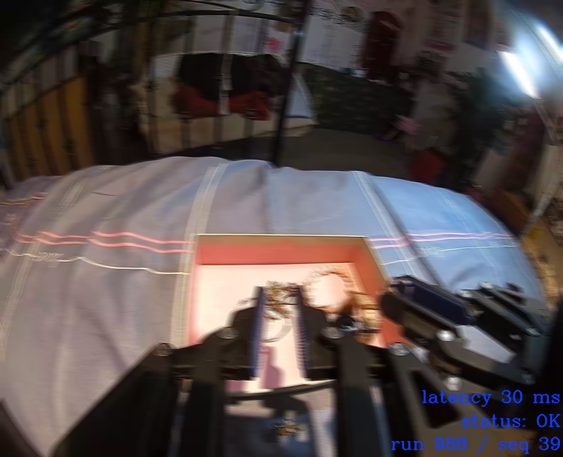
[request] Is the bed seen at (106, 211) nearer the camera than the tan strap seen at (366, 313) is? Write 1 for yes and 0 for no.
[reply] 0
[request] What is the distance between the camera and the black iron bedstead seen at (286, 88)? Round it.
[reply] Approx. 25 inches
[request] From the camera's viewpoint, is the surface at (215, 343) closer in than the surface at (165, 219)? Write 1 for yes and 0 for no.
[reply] 1
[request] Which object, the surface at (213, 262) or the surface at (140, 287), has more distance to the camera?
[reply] The surface at (213, 262)
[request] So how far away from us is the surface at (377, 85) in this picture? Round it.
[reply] Approx. 78 inches
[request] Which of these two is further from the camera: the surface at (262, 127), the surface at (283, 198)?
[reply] The surface at (262, 127)
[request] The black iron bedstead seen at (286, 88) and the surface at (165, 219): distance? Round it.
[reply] Approx. 25 inches
